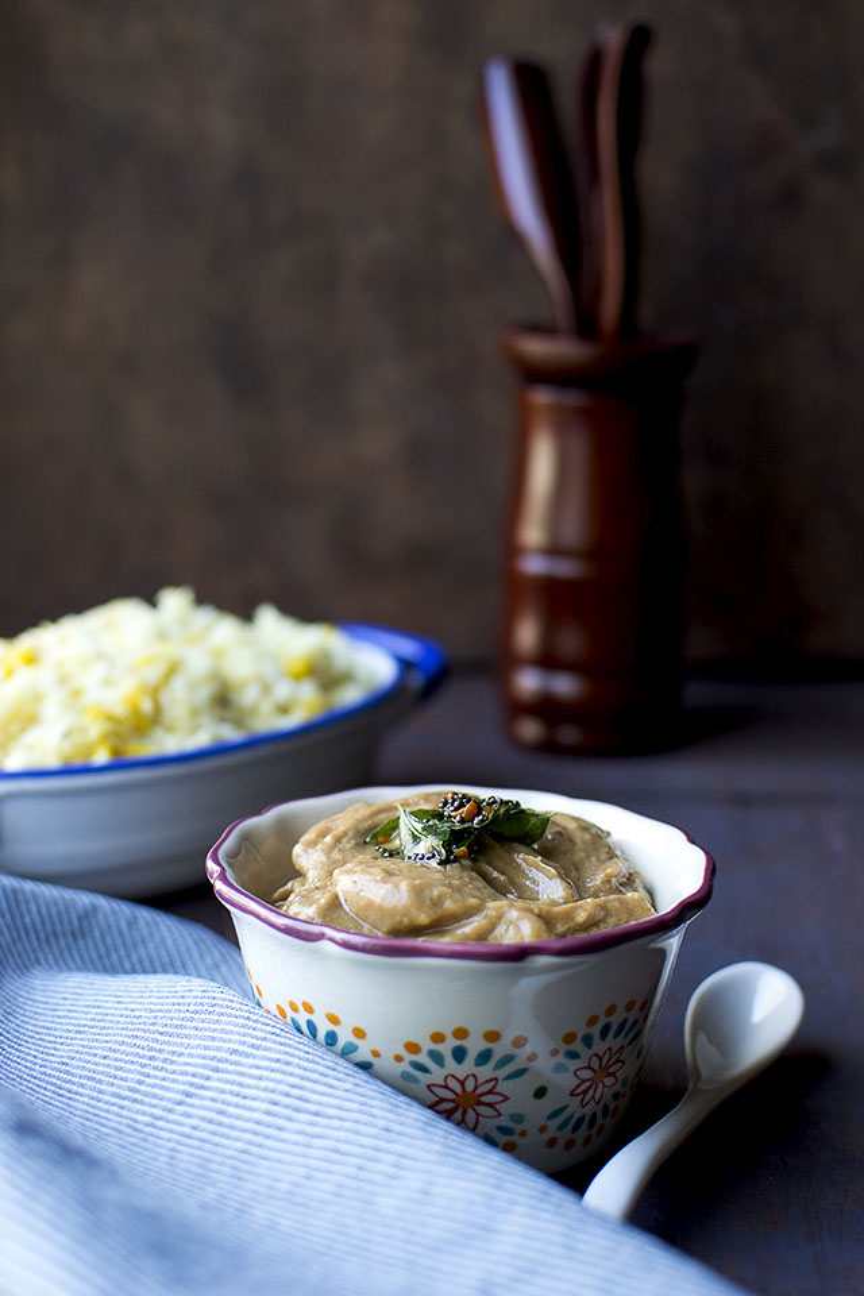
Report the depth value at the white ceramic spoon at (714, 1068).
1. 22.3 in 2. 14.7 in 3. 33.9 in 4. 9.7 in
1
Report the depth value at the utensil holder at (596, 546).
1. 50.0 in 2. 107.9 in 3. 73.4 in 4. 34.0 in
4
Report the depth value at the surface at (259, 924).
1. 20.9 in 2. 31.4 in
1
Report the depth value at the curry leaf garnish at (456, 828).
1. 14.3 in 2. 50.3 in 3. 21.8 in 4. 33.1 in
3
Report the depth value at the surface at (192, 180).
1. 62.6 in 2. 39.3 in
2
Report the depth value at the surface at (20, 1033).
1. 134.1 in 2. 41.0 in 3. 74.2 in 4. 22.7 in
4
